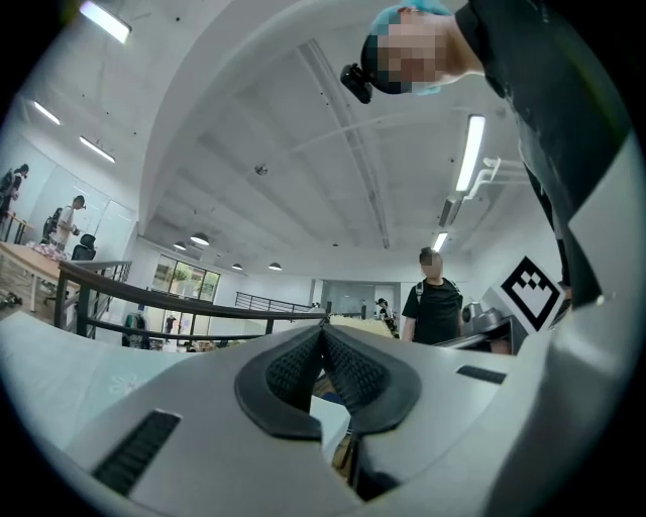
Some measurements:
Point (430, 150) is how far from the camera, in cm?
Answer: approximately 187.0 cm
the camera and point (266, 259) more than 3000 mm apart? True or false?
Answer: true
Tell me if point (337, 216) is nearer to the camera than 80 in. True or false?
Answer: false
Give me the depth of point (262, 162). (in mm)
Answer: approximately 2733 mm
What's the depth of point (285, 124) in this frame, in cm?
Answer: approximately 197.7 cm
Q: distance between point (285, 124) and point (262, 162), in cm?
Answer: approximately 99.7 cm
